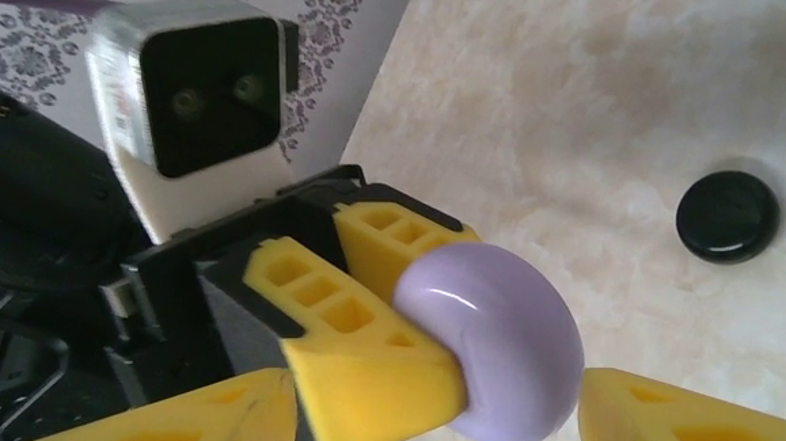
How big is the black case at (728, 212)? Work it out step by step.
Physical size ≈ 4.7 cm
Edge pixels: (728, 171), (728, 263)
Apparent size = 263 − 171 = 92 px
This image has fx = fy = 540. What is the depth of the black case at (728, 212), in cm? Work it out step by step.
Distance = focal length × physical size / apparent size = 540 × 4.7 / 92 = 27.6 cm
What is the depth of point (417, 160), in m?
0.544
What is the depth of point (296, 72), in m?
0.174
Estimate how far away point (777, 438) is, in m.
0.066
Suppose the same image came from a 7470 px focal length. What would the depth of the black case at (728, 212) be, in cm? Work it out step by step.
Distance = focal length × physical size / apparent size = 7470 × 4.7 / 92 = 381.6 cm
